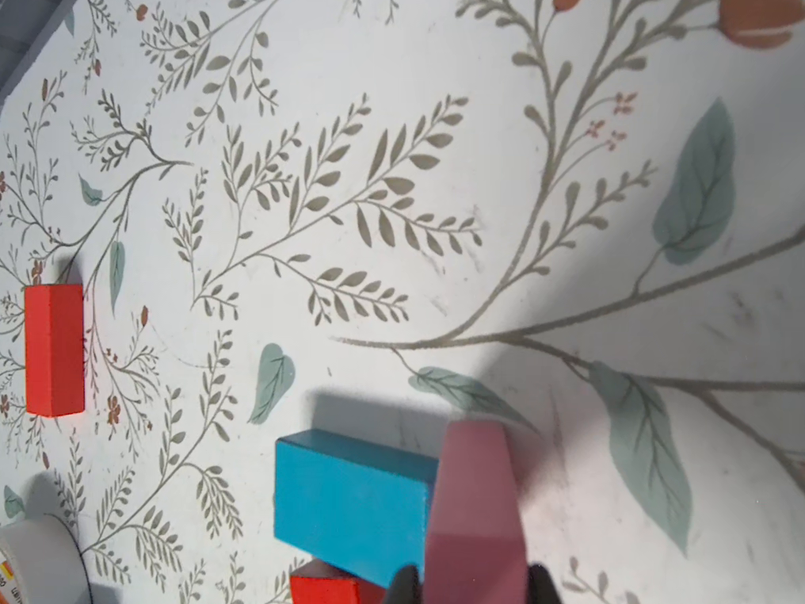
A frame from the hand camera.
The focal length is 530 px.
Ignore everything else; how wide is the red block at x=54, y=302?
a) 0.029 m
b) 0.056 m
a) 0.029 m
What depth would a depth sensor at the camera report for the red block at x=54, y=302?
a) 0.257 m
b) 0.162 m
a) 0.257 m
Of the two, the teal block at x=350, y=487 and the pink domino-shaped building block at x=477, y=546, which one is farther back?
a) the pink domino-shaped building block
b) the teal block
b) the teal block
